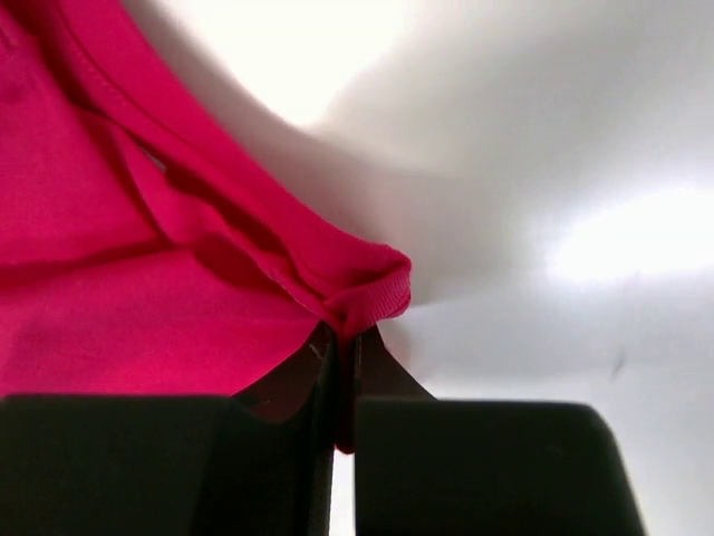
(1) Which object, the spot at pixel (634,22) or the spot at pixel (418,361), has more distance to the camera?
(1) the spot at pixel (634,22) (2) the spot at pixel (418,361)
Solution: 2
(2) How far into the scene is the spot at pixel (266,354), counting from the camera?
(1) 15.6 centimeters (2) 33.4 centimeters
Solution: 1
(3) In the actual world, the spot at pixel (634,22) is how far from the spot at pixel (442,182)?
(1) 2.9 centimeters (2) 0.6 centimeters (3) 1.4 centimeters (4) 6.2 centimeters
Solution: 4
(4) what is distance between the spot at pixel (266,354) and the spot at pixel (581,308)
(1) 5.8 centimeters (2) 3.0 centimeters (3) 11.0 centimeters (4) 1.6 centimeters
Solution: 3
(5) What depth does the camera see the spot at pixel (581,308) at?
(1) 5.0 centimeters (2) 14.7 centimeters (3) 25.4 centimeters (4) 8.6 centimeters
Solution: 2
